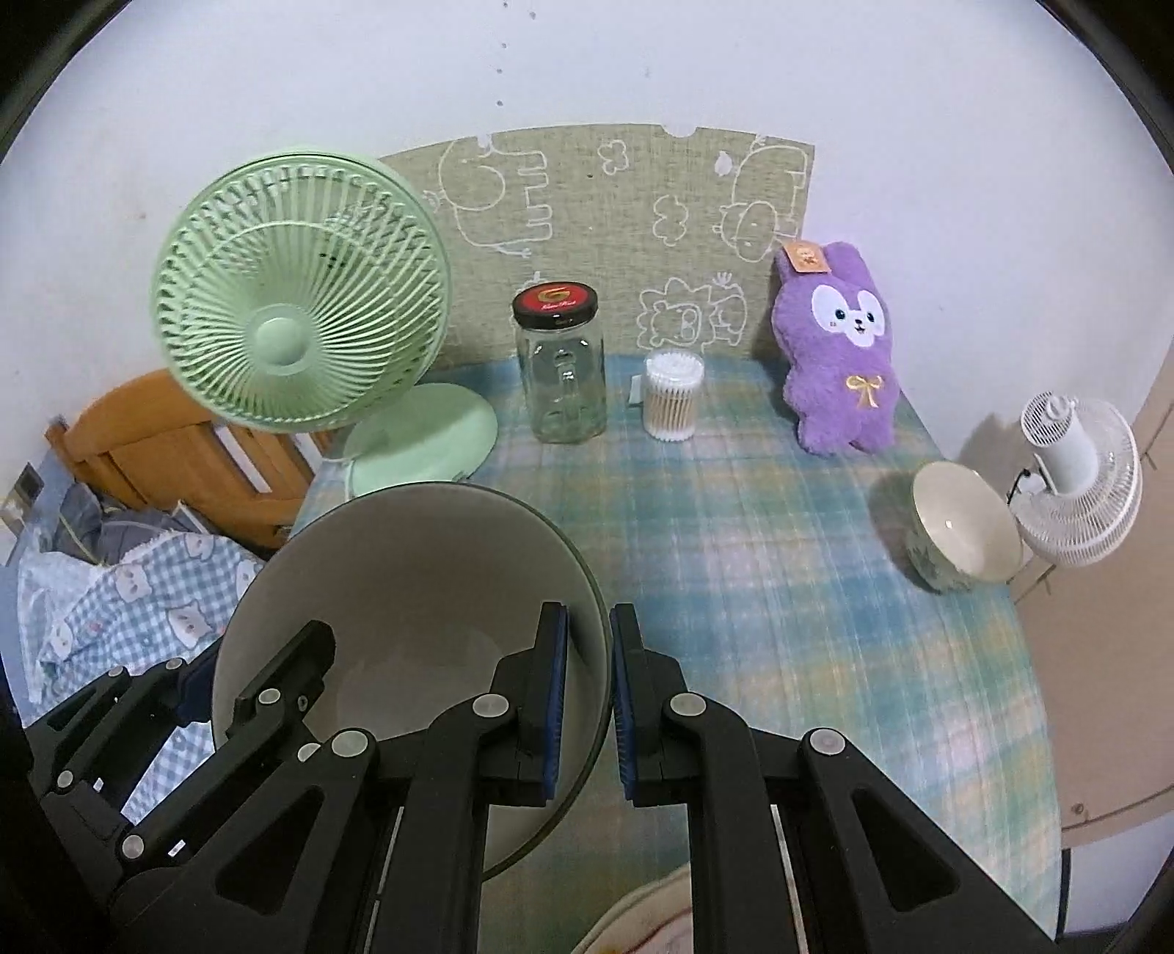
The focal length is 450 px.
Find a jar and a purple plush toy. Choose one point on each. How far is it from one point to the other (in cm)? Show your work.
Jar: at (560, 339), depth ~ 34.3 cm
Purple plush toy: at (829, 323), depth ~ 35.4 cm
Difference in the image plane ~ 25.1 cm
Depth difference = 35.4 - 34.3 = 1.1 cm
Total distance = sqrt(difference in the image plane**2 + depth difference**2) = sqrt(25.1**2 + 1.1**2) = 25.1 cm
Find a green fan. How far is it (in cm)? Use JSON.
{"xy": [303, 289], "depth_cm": 19.7}
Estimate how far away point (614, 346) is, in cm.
49.6
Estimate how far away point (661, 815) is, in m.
0.225
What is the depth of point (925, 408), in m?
0.530
